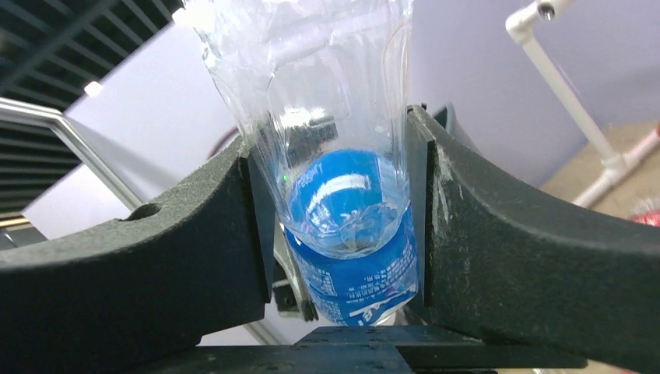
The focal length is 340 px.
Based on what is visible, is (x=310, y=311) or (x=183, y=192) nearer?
(x=183, y=192)

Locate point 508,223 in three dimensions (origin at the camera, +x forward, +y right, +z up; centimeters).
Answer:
(6.2, 3.2, -0.6)

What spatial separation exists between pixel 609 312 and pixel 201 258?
0.078m

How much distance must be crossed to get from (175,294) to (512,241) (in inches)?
2.73

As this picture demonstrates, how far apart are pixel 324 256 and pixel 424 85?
32.03 inches

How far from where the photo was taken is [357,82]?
10.6cm

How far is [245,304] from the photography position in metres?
0.102

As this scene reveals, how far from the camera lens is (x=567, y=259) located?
0.168ft

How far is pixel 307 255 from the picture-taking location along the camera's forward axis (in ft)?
0.413

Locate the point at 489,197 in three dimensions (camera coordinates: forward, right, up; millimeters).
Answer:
(71, 32, -1)

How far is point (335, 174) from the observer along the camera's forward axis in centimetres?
11.4

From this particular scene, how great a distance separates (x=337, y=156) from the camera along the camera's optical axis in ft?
0.371

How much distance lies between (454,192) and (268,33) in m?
0.071

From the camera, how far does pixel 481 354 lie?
75 millimetres

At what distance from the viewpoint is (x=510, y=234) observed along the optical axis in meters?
0.062

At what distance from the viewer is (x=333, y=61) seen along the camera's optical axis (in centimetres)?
10.4

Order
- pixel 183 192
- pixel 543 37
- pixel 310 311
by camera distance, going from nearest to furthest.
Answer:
pixel 183 192, pixel 310 311, pixel 543 37

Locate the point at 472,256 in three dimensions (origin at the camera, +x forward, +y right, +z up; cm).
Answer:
(7.6, 3.1, -1.5)

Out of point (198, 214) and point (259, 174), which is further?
point (259, 174)

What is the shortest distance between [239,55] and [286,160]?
36 millimetres

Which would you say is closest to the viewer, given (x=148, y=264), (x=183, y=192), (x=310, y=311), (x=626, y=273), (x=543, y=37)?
(x=626, y=273)

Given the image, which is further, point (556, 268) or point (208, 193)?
point (208, 193)

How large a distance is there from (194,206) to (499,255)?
0.225 feet
